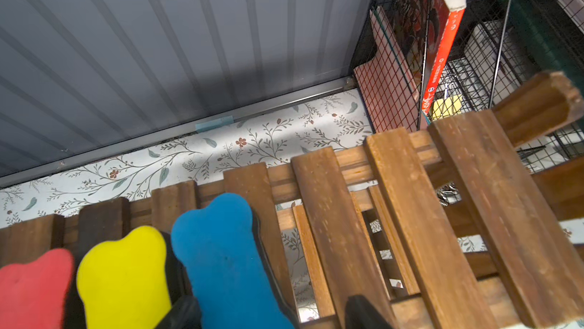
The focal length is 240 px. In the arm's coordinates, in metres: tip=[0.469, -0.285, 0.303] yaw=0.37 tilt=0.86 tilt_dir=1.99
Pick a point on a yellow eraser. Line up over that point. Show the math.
Yellow eraser: at (119, 276)
Spot straight below the gripper: (268, 307)
Error right in the image ≈ -0.063 m
Error up in the image ≈ 0.011 m
Image right, in the arm's axes = (cos(yaw), sin(yaw)) = (cos(0.37), sin(0.37)) = (0.932, 0.362)
Image up, in the arm's axes = (-sin(yaw), cos(yaw)) = (-0.362, 0.932)
Move = error right · image right + error up · image up = -0.063 · (0.932, 0.362) + 0.011 · (-0.362, 0.932) = (-0.063, -0.013) m
Target = tip + move = (0.469, -0.285) + (-0.063, -0.013) = (0.406, -0.298) m
Distance to move = √((-0.063)² + (-0.013)²) = 0.064 m
Lined up before moving (within 0.02 m)? 0.064 ≥ 0.02, so no
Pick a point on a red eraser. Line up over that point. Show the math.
Red eraser: at (27, 290)
Spot straight below the gripper: (268, 307)
Error right in the image ≈ -0.103 m
Error up in the image ≈ 0.007 m
Image right, in the arm's axes = (cos(yaw), sin(yaw)) = (cos(0.37), sin(0.37)) = (0.932, 0.362)
Image up, in the arm's axes = (-sin(yaw), cos(yaw)) = (-0.362, 0.932)
Move = error right · image right + error up · image up = -0.103 · (0.932, 0.362) + 0.007 · (-0.362, 0.932) = (-0.099, -0.031) m
Target = tip + move = (0.469, -0.285) + (-0.099, -0.031) = (0.370, -0.316) m
Distance to move = √((-0.099)² + (-0.031)²) = 0.104 m
Lined up before moving (within 0.02 m)? 0.104 ≥ 0.02, so no
